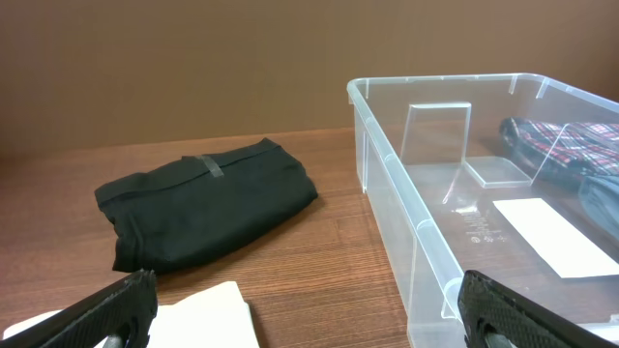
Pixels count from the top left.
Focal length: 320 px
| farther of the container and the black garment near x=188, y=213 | container |
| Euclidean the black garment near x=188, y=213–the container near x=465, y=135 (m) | 0.41 |
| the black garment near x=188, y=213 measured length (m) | 0.22 |
